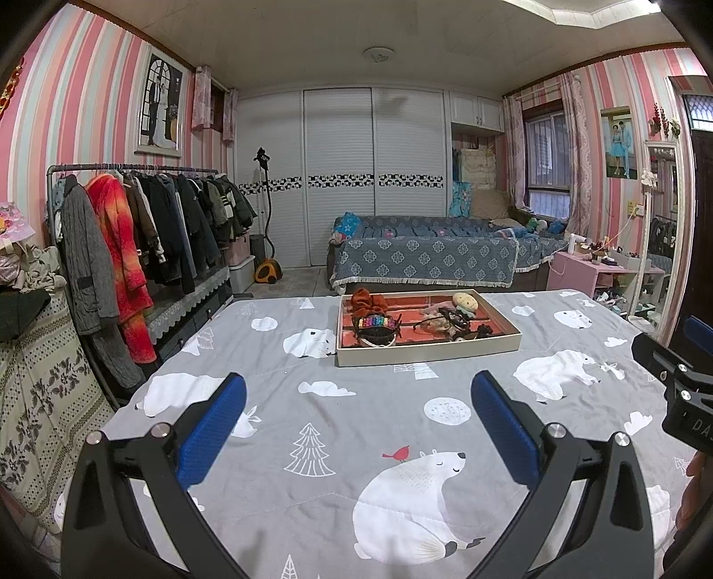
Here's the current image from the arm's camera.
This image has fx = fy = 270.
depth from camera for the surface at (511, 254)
The depth at the surface at (511, 254) is 1.81 m.
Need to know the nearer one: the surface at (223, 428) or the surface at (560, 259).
Of the two, the surface at (223, 428) and the surface at (560, 259), the one nearest the camera is the surface at (223, 428).
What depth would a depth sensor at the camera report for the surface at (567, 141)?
The surface at (567, 141) sits 2.18 m from the camera.
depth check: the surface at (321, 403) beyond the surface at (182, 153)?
nope
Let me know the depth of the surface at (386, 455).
The z-distance from the camera to the surface at (386, 455) is 0.27 m.
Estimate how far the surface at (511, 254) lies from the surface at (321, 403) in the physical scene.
The estimated distance from the surface at (511, 254) to the surface at (321, 403) is 1.93 m.
